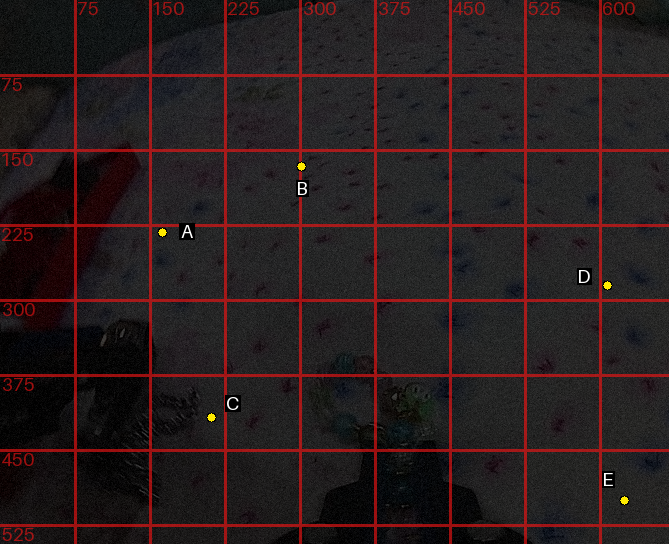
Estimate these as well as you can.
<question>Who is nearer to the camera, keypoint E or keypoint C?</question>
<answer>Keypoint E is in front.</answer>
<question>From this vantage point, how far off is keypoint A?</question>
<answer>Roughly 261 mm from the viewpoint.</answer>
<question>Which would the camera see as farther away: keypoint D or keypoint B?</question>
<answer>Keypoint B is further away.</answer>
